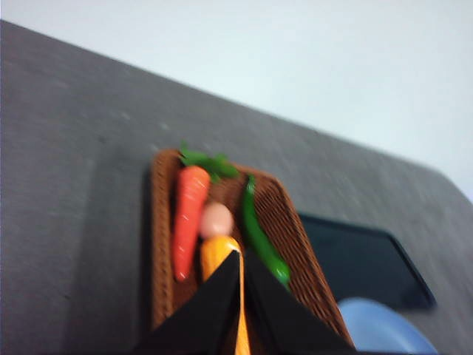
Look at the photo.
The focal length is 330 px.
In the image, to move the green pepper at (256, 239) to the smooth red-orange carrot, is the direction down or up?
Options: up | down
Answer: up
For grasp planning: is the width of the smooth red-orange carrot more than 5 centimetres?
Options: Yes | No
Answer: No
